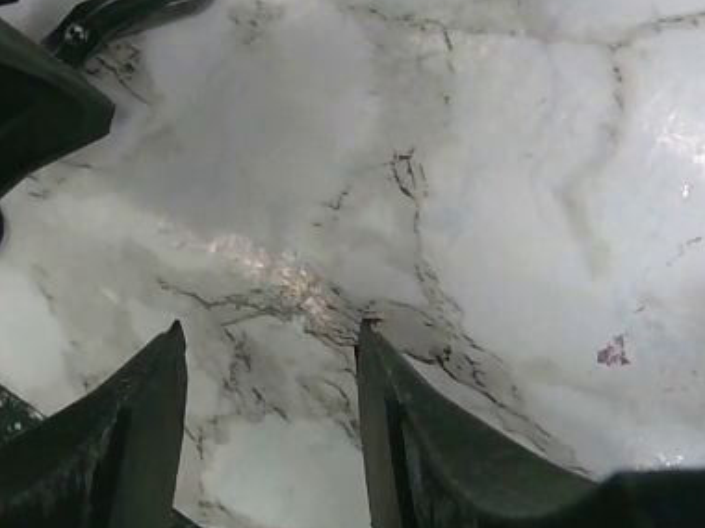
I need the actual distance from the point at column 292, row 115 to the point at column 672, row 275, not the on-screen one. Answer in a sentence.
Answer: They're about 105 mm apart.
Need depth of the point at column 672, row 275 from the camera. Tell me briefly.
Answer: Close to 181 mm.
What's the z-distance of the point at column 548, row 165 from the camera? Tell me briefly.
Answer: About 186 mm from the camera.
Give me the depth of the point at column 292, row 115. Tell me briefly.
Answer: About 200 mm from the camera.
distance from camera to the point at column 390, row 184? Answer in a sentence.
Answer: The point at column 390, row 184 sits about 195 mm away.
How far would I have to move to get from the point at column 390, row 184 to the point at column 548, row 165 in a straight line? Tell me briefly.
Answer: Somewhere around 40 mm.
So is the point at column 587, row 462 further from the camera than 300 mm, would you say? Answer yes or no.
Answer: No.
the depth at the point at column 327, row 65? Tell me briefly.
Answer: 196 mm.
